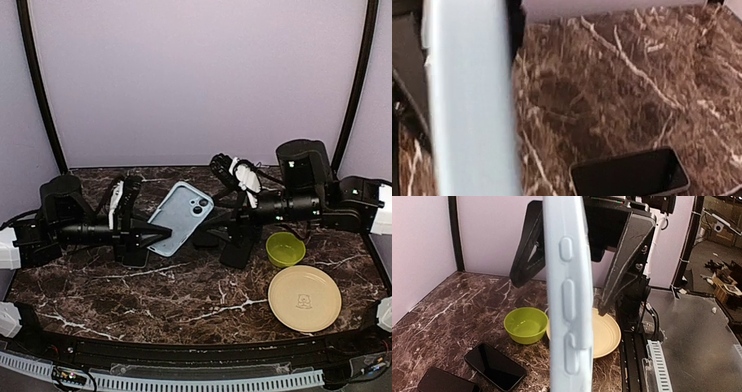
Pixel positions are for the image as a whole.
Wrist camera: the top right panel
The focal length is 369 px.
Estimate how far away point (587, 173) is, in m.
0.464
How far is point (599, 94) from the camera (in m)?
0.561
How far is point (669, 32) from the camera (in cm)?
68.0
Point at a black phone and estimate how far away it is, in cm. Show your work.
Pixel: (628, 179)
Endpoints: (575, 190), (684, 168)
Apparent span = sqrt((684 - 575)**2 + (190 - 168)**2) = 111 px
Real span ~ 14.5 cm
Depth = focal length * real span / apparent span = 369 * 14.5 / 111 = 48.2 cm
